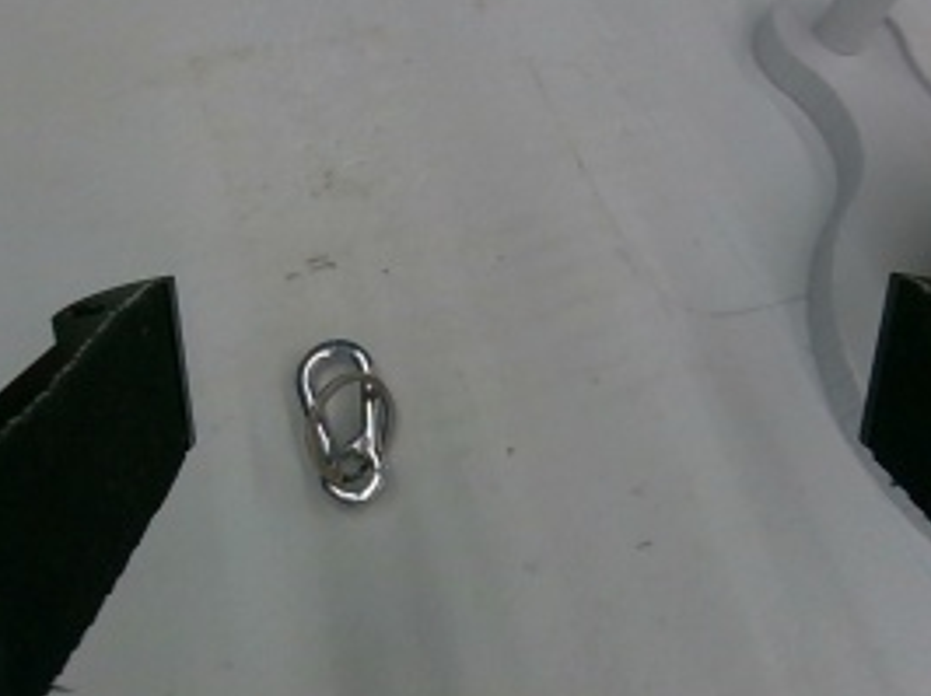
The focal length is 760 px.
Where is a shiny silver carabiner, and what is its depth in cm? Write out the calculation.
Position in the image: (337, 361)
Endpoints: (338, 339), (361, 502)
Span in pixels = √((361 − 338)² + (502 − 339)²) = 165 px
True span ≈ 4.8 cm
Distance from the camera = focal length × true span ÷ span in pixels = 760 × 4.8 ÷ 165 = 22.1 cm
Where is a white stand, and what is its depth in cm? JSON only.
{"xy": [827, 43], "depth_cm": 29.9}
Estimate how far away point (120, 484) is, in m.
0.079
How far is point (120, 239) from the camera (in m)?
0.240
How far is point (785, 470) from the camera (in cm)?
22.4
